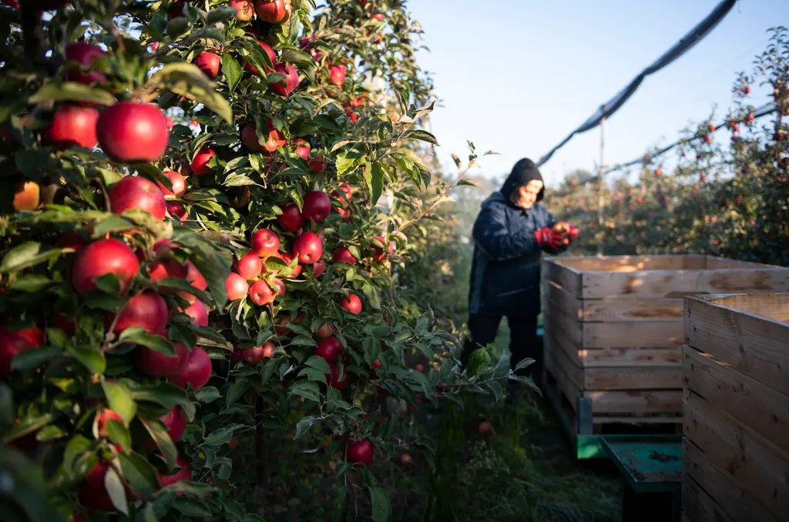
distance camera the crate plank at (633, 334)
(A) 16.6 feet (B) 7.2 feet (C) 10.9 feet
(C) 10.9 feet
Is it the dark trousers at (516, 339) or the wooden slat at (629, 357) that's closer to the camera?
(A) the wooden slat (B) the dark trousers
(A) the wooden slat
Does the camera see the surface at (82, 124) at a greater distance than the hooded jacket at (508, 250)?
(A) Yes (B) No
(B) No
